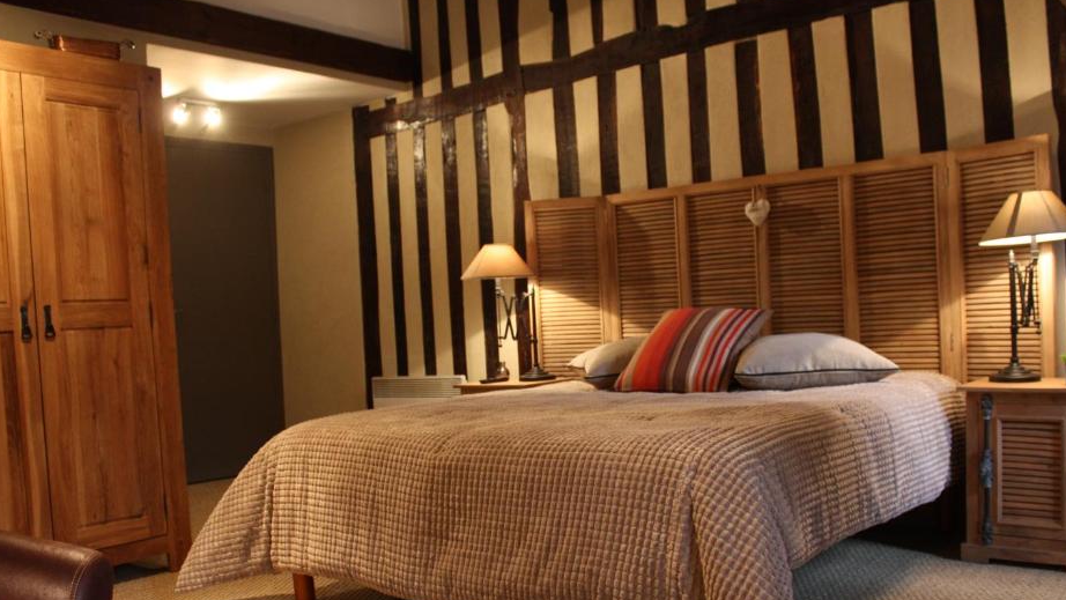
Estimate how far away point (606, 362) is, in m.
4.273
